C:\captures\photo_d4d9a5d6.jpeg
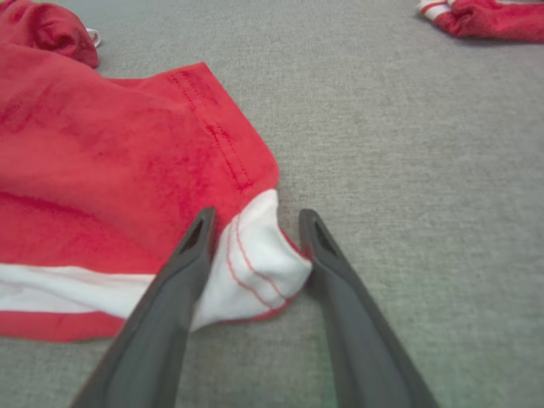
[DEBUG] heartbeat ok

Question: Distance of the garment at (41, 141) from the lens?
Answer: about 12.0 centimeters

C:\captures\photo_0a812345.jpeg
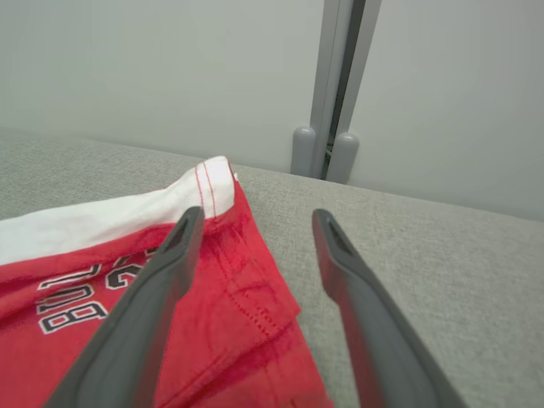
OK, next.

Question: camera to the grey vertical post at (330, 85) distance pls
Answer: about 41.3 centimeters

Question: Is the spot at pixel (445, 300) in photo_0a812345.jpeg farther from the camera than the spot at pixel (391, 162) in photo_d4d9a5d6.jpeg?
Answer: yes

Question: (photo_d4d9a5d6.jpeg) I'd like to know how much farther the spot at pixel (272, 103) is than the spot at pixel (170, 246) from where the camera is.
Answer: about 4.2 centimeters

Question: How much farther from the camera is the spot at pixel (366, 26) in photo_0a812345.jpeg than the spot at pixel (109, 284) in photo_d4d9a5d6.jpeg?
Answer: 25.6 centimeters

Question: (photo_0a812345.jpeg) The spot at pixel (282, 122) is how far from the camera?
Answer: about 47.2 centimeters

